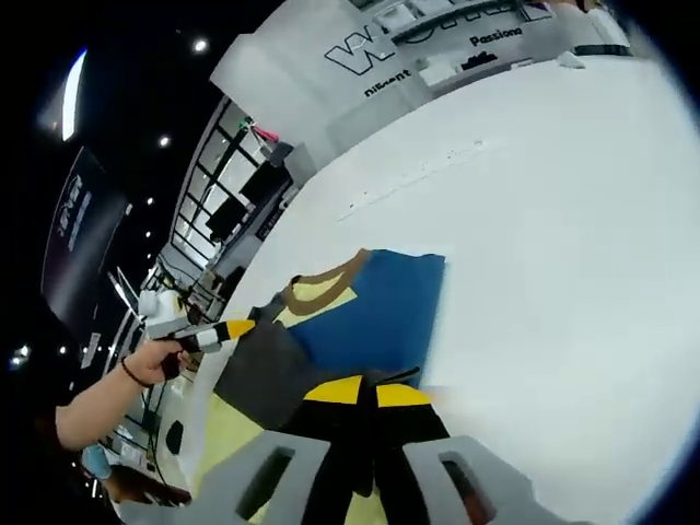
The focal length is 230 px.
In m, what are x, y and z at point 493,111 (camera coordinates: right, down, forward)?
(0.235, -0.295, 0.290)

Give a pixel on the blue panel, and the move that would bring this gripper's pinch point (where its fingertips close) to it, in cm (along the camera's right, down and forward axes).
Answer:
(377,312), offset (0.0, -2.6, 5.1)

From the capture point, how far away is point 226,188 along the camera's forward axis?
3.58 metres

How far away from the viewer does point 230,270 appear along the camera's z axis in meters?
2.36

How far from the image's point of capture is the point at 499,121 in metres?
0.26

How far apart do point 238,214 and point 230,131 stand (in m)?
1.60

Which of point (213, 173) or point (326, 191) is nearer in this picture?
point (326, 191)

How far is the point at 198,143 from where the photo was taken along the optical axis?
9.016 ft

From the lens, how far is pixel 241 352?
0.927 feet

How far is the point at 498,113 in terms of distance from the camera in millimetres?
275

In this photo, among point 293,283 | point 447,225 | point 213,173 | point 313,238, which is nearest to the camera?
point 447,225

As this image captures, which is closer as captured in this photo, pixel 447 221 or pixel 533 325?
pixel 533 325

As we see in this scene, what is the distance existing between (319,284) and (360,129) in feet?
3.07

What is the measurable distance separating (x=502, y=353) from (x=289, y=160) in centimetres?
239.3

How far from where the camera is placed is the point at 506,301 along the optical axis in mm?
119

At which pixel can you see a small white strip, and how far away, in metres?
(421,170), 0.307 metres

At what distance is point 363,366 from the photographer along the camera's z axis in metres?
0.15

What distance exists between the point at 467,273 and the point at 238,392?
28.1 centimetres

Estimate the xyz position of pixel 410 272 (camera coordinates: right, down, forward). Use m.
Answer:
(0.038, -0.001, 0.182)
